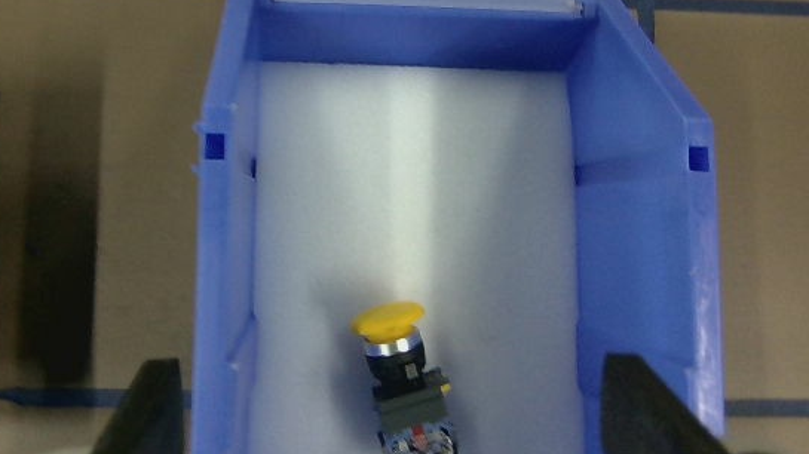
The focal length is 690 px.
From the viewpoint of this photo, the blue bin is 311 mm away.
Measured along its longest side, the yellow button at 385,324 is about 35 mm.
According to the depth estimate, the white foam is 377 mm from the camera.
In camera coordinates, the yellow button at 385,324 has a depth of 335 mm.
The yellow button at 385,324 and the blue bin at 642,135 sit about 148 mm from each other.
